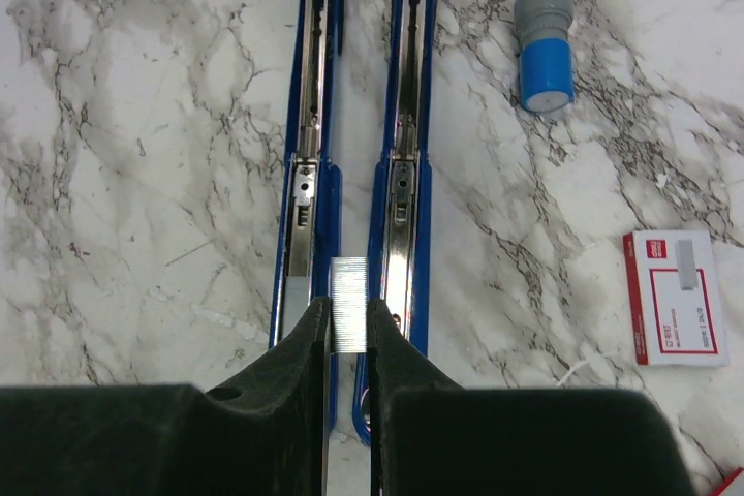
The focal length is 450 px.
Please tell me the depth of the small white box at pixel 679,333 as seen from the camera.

approximately 0.219 m

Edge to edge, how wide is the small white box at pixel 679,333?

approximately 0.042 m

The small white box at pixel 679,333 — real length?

approximately 0.067 m

